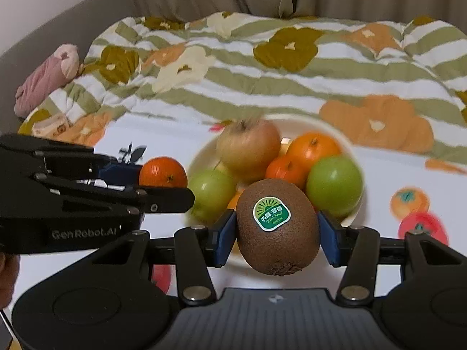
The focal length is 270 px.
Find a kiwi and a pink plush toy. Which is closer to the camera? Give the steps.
Kiwi: at (280, 250), depth ≈ 12.1 cm
Pink plush toy: at (59, 70), depth ≈ 83.0 cm
Compare the depths: 12.1 < 83.0
Closer to the camera: kiwi
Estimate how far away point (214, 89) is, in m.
0.828
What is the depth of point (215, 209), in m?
0.253
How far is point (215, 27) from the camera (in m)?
1.223
